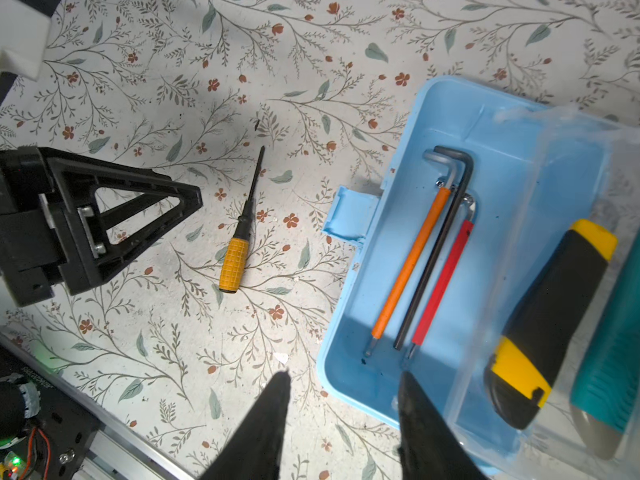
**If one sentence says the teal cutter is not left of centre and another says the teal cutter is not right of centre, which sentence is correct, the first or the second?**
the first

**In the camera's view, which direction should the gripper travel to reach the teal cutter, right or left?**
right

